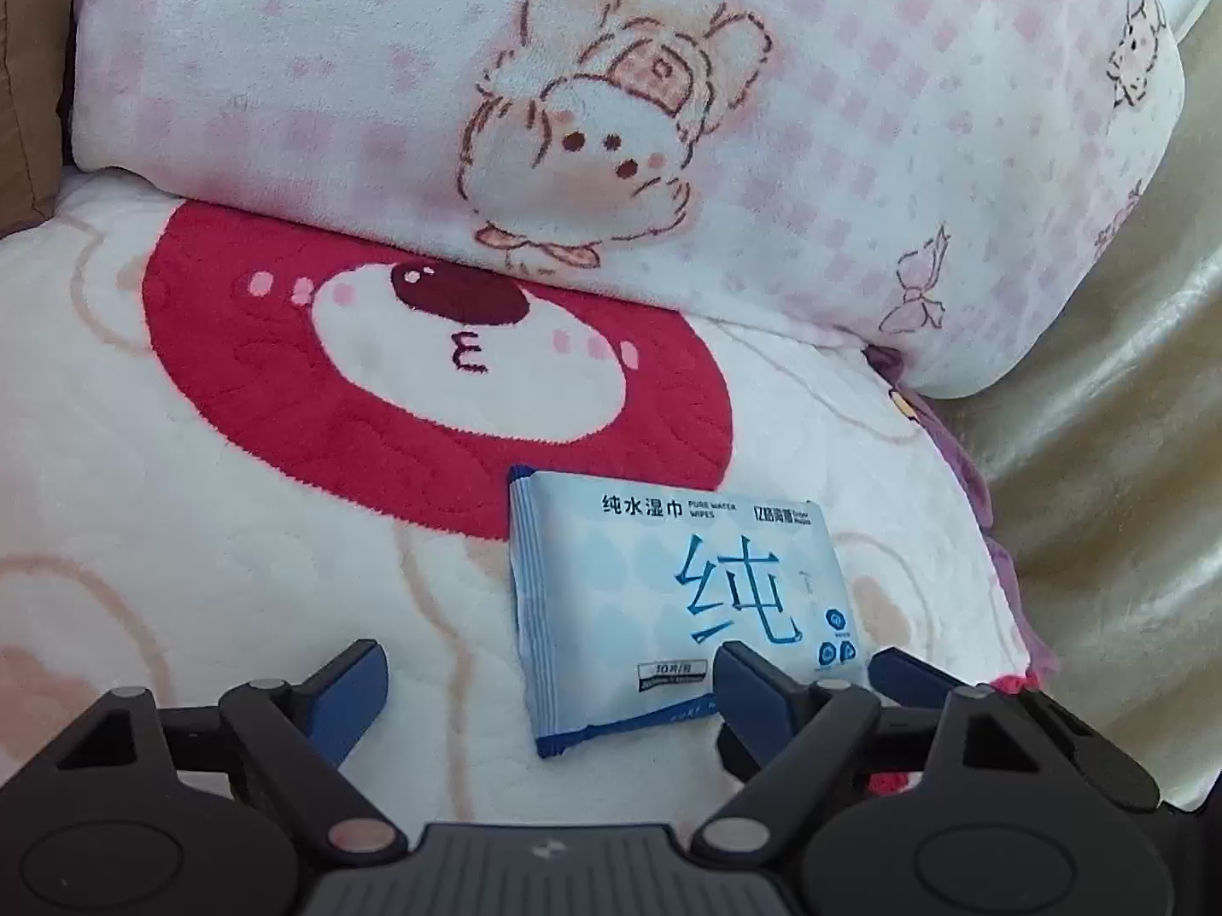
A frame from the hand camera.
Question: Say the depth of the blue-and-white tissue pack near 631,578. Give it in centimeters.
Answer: ~17.5 cm.

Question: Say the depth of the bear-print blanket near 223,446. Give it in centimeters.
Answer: ~15.8 cm.

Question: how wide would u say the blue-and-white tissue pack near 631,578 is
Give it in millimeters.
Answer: ~72 mm.

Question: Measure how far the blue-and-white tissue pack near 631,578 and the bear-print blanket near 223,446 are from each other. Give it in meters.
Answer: ~0.119 m.

